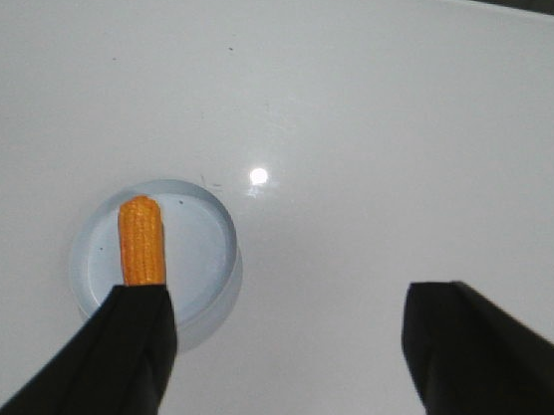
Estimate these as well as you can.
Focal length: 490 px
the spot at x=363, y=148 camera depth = 60.5 cm
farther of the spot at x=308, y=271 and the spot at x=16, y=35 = The spot at x=16, y=35
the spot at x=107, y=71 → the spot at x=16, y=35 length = 15.8 cm
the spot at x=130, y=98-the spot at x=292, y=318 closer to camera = The spot at x=292, y=318
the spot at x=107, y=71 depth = 66.9 cm
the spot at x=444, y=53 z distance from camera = 66.2 cm
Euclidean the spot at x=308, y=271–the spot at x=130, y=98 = 33.3 cm
